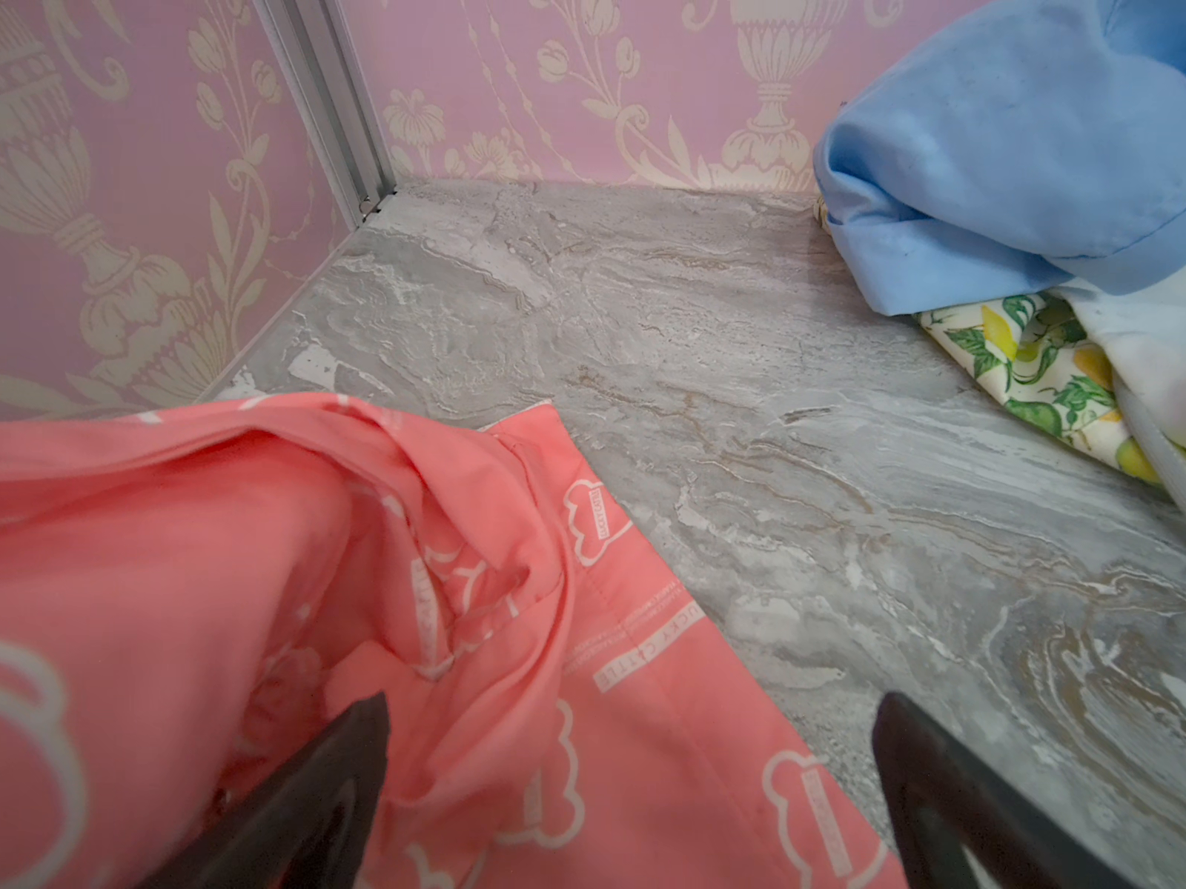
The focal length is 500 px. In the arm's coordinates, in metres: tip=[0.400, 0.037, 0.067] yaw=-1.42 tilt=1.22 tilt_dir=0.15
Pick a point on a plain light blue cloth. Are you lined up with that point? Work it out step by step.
Plain light blue cloth: pixel (1062, 143)
Going straight down, the gripper lands at: (625, 789)
Offset right in the picture ≈ 0.151 m
Offset up in the picture ≈ 0.157 m
Picture right, in the arm's axes = (cos(yaw), sin(yaw)) = (cos(-1.42), sin(-1.42)) = (0.150, -0.989)
Picture up, in the arm's axes = (-sin(yaw), cos(yaw)) = (0.989, 0.150)
Move = offset right × picture right + offset up × picture up = 0.151 × (0.150, -0.989) + 0.157 × (0.989, 0.150) = (0.178, -0.126) m
Goal = tip + move = (0.400, 0.037) + (0.178, -0.126) = (0.578, -0.089) m
Length of the move = √(0.178² + (-0.126)²) = 0.218 m
Lined up (within 0.02 m)? 0.218 ≥ 0.02, so no
